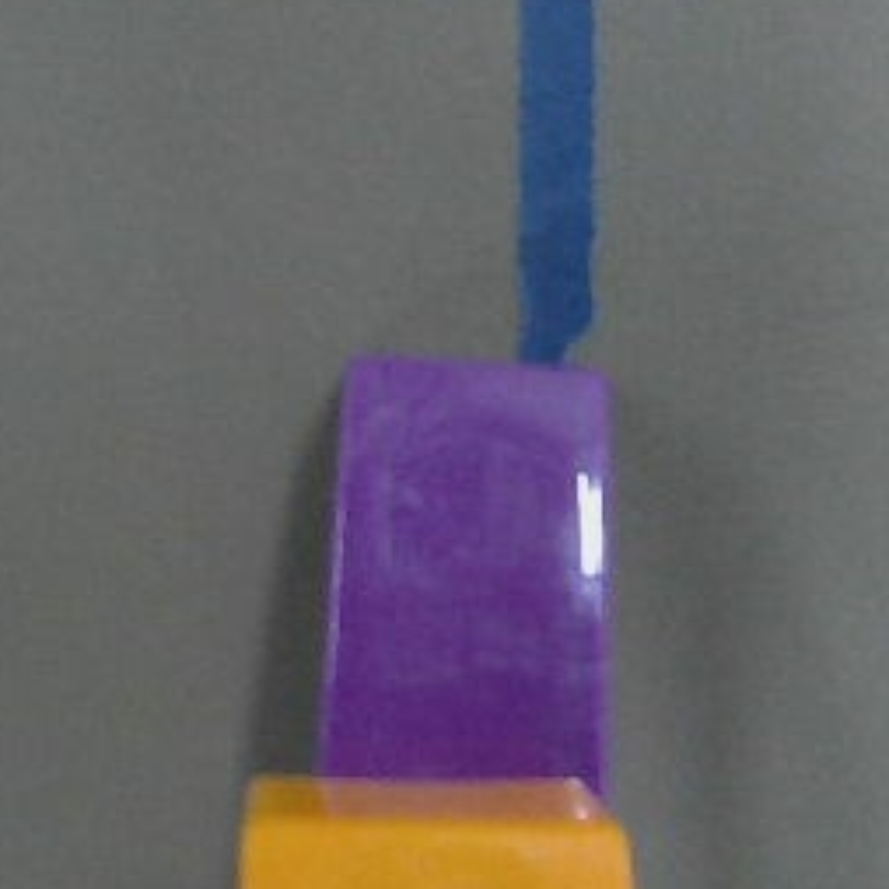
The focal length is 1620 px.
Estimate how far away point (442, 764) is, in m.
0.173
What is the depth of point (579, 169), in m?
0.213
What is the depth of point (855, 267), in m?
0.210
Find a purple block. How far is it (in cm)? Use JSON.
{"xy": [467, 670], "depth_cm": 17.6}
